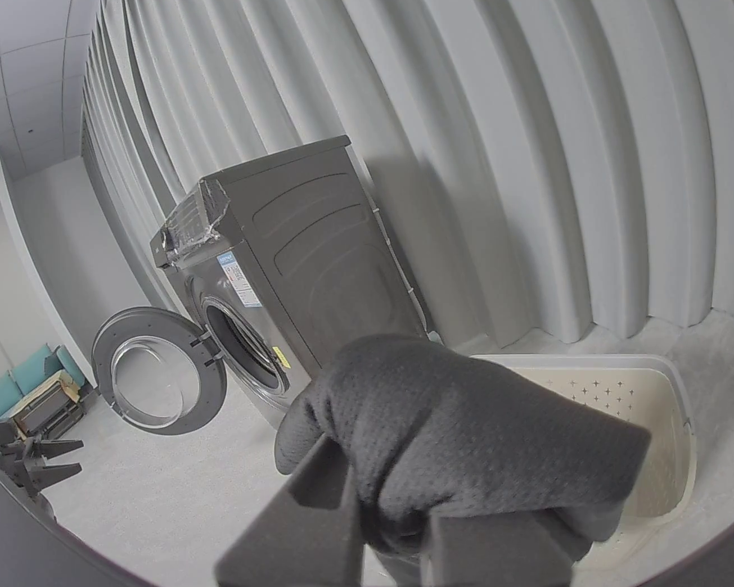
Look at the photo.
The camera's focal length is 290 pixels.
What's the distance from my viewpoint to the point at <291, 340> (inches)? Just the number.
21.2
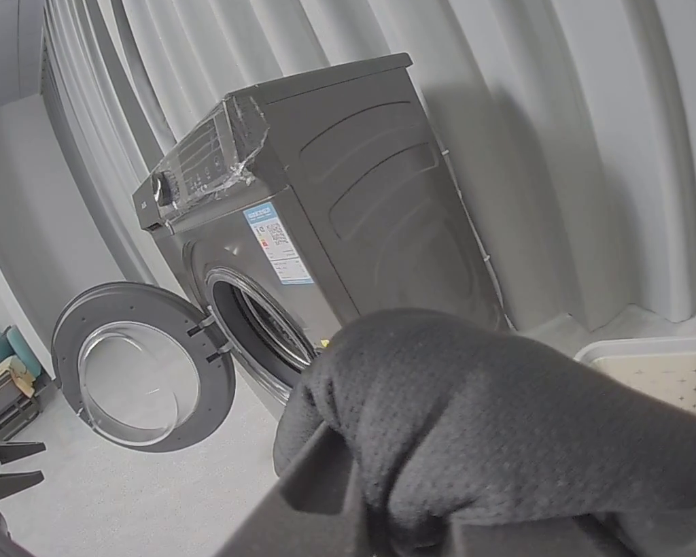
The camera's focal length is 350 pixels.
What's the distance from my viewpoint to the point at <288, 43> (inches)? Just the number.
35.0
